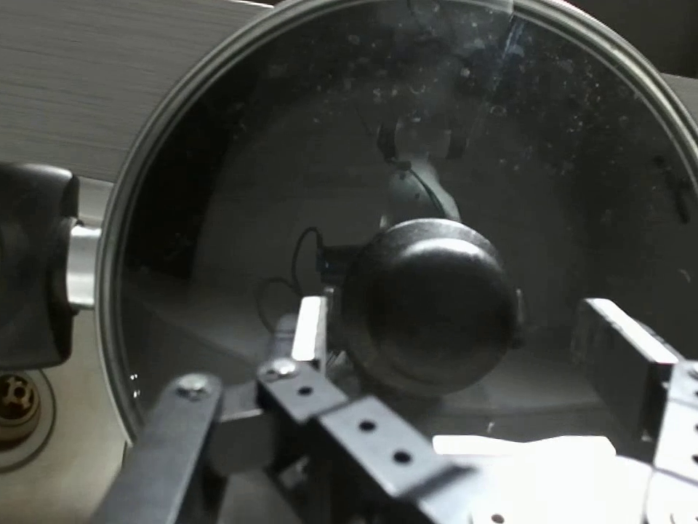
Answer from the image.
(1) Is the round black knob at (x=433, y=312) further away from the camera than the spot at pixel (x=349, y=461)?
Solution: yep
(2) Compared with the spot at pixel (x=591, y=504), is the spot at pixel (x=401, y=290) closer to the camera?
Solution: nope
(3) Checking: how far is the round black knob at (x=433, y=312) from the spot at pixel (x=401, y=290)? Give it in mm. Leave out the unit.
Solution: 12
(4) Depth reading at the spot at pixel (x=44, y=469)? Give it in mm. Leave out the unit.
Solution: 483
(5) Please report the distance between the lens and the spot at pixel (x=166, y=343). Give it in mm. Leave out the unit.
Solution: 222
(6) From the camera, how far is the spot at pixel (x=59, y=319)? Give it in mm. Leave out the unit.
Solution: 213
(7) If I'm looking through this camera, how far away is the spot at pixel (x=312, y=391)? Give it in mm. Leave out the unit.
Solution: 111
